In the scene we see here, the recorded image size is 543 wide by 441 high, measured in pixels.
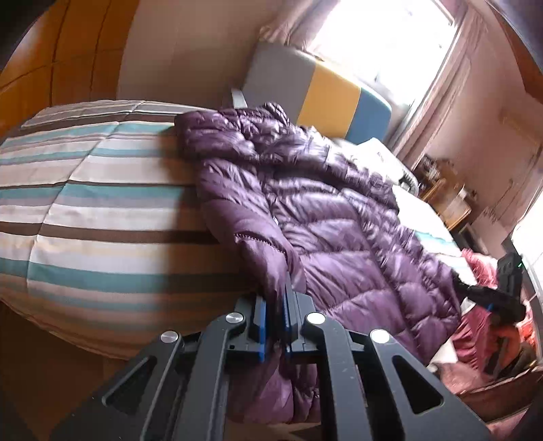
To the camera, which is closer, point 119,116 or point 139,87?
point 119,116

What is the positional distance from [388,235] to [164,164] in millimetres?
353

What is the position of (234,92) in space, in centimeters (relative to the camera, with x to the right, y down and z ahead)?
(-18.5, -66.8, 87.0)

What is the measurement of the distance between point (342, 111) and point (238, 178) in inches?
49.01

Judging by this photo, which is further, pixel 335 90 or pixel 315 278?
pixel 335 90

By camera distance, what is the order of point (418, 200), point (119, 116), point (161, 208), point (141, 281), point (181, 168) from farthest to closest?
point (418, 200) → point (119, 116) → point (181, 168) → point (161, 208) → point (141, 281)

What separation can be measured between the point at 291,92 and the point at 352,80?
465 mm

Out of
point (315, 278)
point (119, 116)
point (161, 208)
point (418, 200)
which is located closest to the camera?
point (315, 278)

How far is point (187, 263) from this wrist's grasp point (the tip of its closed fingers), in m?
0.09

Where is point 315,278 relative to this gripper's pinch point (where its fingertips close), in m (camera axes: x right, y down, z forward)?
(0.039, 0.011, 0.048)

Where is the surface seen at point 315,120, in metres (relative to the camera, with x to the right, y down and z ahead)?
(0.270, -0.658, 1.154)

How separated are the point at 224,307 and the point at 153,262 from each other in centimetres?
7.3

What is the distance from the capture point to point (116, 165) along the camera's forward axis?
0.23m

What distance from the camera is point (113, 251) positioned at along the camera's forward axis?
150 mm

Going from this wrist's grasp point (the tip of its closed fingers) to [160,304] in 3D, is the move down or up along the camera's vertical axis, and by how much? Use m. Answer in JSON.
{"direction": "down", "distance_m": 0.026}

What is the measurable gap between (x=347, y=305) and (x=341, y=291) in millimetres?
14

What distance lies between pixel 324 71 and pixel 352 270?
4.190ft

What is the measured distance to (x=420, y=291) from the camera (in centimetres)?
21.4

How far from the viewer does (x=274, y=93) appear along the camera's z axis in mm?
1005

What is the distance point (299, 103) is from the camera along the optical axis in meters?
1.07

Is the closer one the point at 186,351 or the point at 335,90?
the point at 186,351

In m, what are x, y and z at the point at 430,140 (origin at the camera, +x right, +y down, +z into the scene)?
(1.442, -0.785, 1.374)

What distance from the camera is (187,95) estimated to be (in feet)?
3.81

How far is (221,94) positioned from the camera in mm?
1210

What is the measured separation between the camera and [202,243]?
19.7cm

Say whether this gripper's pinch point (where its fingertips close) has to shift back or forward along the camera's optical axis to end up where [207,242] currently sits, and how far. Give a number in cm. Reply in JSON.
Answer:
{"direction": "forward", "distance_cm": 6.9}

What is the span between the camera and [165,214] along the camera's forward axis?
203 millimetres
